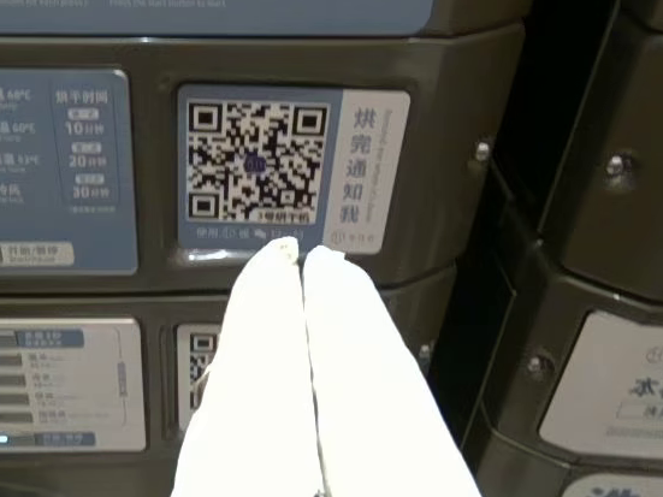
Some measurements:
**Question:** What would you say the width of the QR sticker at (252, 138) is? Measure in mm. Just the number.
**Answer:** 61

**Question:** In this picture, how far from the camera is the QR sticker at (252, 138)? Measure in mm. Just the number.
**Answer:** 345

